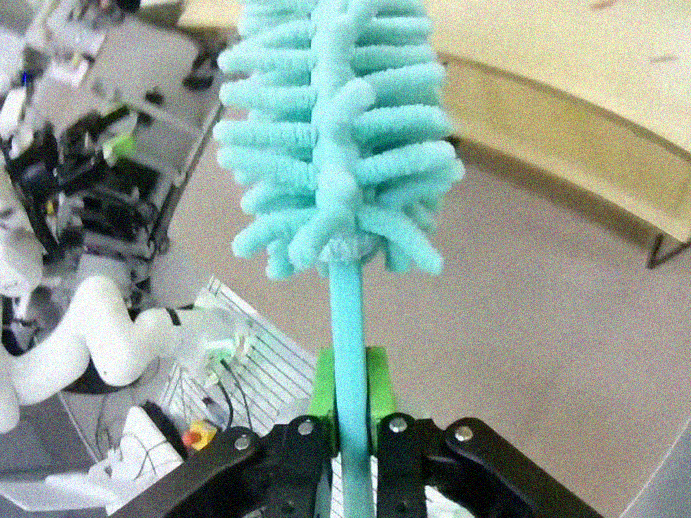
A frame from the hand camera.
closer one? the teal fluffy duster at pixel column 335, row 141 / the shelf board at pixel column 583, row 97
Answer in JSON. {"estimate": "teal fluffy duster"}
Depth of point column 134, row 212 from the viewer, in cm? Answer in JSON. {"estimate_cm": 208.7}
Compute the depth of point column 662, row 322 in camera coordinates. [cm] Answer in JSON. {"estimate_cm": 46.2}
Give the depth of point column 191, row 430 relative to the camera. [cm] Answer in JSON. {"estimate_cm": 93.3}
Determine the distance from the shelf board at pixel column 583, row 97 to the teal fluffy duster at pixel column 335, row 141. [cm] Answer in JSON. {"estimate_cm": 26.1}
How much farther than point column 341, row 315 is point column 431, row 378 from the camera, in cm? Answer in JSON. {"estimate_cm": 50.2}
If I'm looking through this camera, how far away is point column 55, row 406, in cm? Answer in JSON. {"estimate_cm": 287.1}
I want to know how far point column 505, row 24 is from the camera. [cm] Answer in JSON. {"estimate_cm": 29.0}
